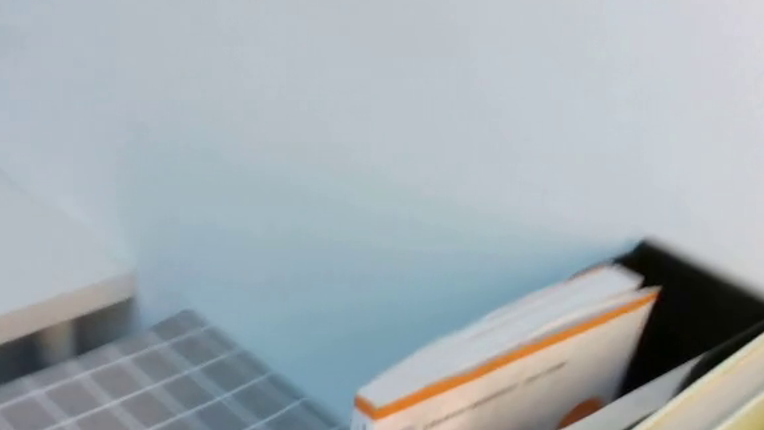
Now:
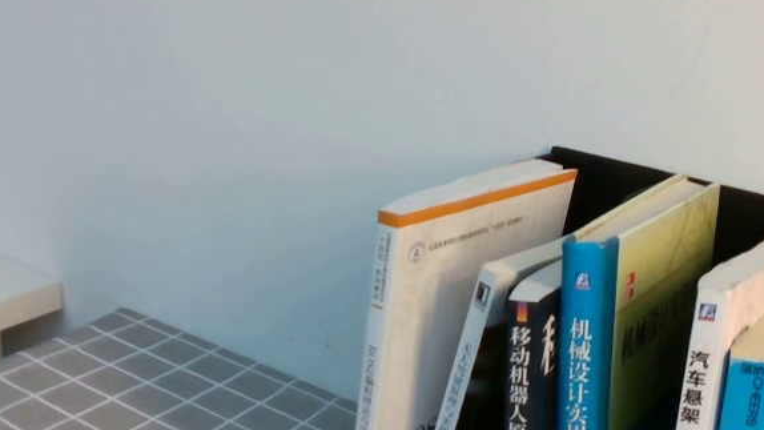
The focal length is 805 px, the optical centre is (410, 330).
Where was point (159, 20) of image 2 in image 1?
[225, 28]
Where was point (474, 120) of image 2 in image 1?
[549, 195]
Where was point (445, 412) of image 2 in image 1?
out of view
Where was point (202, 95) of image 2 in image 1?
[265, 115]
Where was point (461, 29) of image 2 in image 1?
[543, 90]
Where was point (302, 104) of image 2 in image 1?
[364, 143]
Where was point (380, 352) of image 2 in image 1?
out of view
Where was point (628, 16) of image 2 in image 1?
[749, 106]
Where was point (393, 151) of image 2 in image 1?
[456, 212]
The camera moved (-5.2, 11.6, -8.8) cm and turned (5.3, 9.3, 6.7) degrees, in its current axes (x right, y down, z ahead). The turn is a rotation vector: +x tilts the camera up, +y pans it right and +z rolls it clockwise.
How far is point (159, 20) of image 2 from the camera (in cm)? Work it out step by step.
Match in image 1: (225, 28)
Lens distortion: small
Corrected for the turn = (225, 28) rotated by (-5.3, -9.3, -6.7) degrees = (57, 128)
Disparity in y = 128 - 20 = 108 px
Pixels from centre = 128 - 330 = -202 px
Depth = (focal length · move down - pixels from centre · move ahead) / disparity = (805 · 11.6 - (-202) · (-8.8)) / 108 = (9338 - 1777.6) / 108 = 7560.4 / 108 = 70.0 cm
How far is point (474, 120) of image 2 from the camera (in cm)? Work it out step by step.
Match in image 1: (549, 195)
Lens distortion: small
Corrected for the turn = (549, 195) rotated by (-5.3, -9.3, -6.7) degrees = (404, 265)
Disparity in y = 265 - 120 = 145 px
Pixels from centre = 265 - 330 = -65 px
Depth = (focal length · move down - pixels from centre · move ahead) / disparity = (805 · 11.6 - (-65) · (-8.8)) / 145 = (9338 - 572) / 145 = 8766 / 145 = 60.5 cm
